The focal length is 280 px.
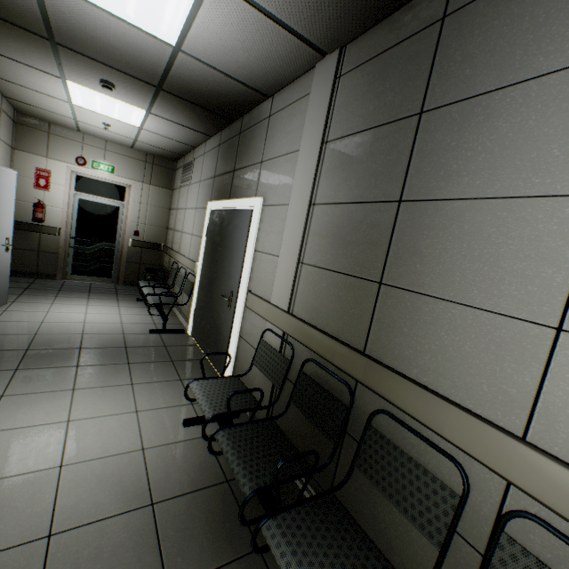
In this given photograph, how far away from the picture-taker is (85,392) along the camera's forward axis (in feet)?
8.95

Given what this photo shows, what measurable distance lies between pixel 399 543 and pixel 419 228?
1646 millimetres

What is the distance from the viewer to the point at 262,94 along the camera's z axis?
3.12 meters

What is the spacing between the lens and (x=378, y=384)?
161cm

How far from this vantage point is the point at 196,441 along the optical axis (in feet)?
7.80

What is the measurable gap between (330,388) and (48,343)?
3591 mm

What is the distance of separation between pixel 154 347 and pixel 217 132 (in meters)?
3.43

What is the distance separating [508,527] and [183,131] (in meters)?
5.69

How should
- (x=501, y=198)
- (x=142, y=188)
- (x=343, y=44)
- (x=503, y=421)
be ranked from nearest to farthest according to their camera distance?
(x=503, y=421), (x=501, y=198), (x=343, y=44), (x=142, y=188)

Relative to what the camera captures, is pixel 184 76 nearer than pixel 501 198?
No

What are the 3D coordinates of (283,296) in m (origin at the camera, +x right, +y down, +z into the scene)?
(-0.01, 0.11, 2.52)

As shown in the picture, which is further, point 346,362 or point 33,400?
point 33,400

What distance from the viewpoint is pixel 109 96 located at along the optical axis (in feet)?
12.9

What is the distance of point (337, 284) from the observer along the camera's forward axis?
6.61ft

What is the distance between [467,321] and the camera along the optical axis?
4.25 feet

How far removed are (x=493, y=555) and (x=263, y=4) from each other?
317cm

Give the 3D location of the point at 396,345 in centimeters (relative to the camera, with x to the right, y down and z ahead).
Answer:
(62, 34, 159)

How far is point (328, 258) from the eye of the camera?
83.3 inches

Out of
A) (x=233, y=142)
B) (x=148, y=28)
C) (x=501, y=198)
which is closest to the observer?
(x=501, y=198)

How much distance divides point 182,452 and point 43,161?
688 centimetres

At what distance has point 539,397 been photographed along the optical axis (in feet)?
3.51

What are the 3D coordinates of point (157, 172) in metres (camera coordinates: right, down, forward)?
(-3.16, -2.81, 7.11)

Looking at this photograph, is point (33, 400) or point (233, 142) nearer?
point (33, 400)
